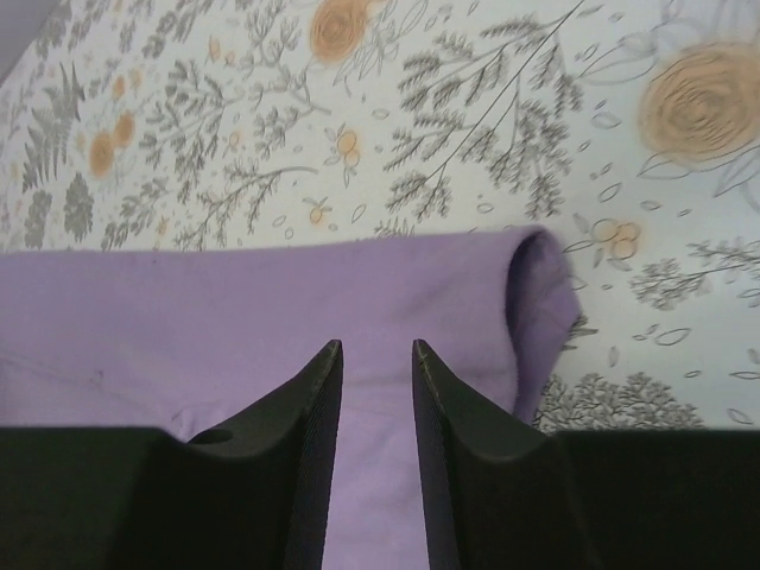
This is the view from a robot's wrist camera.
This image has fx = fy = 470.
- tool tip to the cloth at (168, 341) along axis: 10.4 centimetres
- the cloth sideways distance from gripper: left by 15.2 centimetres
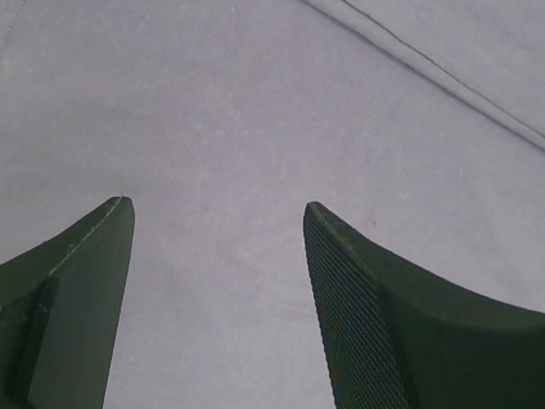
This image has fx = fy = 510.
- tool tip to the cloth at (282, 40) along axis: 12.5 centimetres
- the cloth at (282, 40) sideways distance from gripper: right by 3.3 centimetres
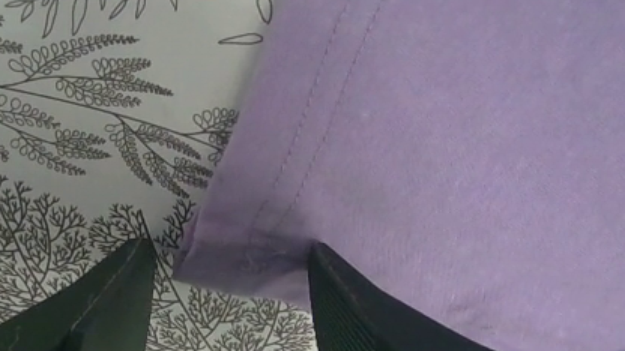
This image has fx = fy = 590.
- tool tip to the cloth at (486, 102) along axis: 1.7 centimetres
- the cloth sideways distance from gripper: right by 5.8 centimetres
